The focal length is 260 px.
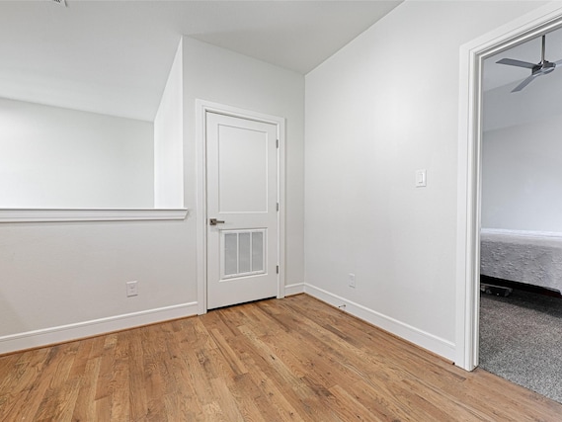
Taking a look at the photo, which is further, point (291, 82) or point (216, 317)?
point (291, 82)

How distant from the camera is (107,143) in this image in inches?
177

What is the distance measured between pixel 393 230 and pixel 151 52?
9.71 feet

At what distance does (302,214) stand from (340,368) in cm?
177

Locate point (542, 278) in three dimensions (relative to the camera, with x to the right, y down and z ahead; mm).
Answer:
(2497, 642, 2465)

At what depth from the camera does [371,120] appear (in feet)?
7.51

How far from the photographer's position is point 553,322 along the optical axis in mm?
2226

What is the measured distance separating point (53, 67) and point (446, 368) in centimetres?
467

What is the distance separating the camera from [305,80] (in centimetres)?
313

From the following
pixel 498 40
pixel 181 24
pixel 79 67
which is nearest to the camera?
pixel 498 40

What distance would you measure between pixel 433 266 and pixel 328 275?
1.14 metres

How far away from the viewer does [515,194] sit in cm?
434

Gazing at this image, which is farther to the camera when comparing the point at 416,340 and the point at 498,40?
the point at 416,340

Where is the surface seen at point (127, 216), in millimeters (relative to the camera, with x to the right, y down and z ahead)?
(-1290, 52, 2223)

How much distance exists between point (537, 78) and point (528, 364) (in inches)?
165

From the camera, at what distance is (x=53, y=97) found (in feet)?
12.4

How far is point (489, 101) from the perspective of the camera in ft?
14.4

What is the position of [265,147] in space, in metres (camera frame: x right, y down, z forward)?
(-0.17, -0.69, 2.87)

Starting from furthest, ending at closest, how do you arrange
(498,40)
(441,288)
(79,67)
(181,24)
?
(79,67) > (181,24) > (441,288) > (498,40)

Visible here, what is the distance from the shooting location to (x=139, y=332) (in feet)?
7.11

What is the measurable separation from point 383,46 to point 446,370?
2.44 meters

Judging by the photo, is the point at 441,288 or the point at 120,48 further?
the point at 120,48

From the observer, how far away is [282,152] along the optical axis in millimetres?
2952
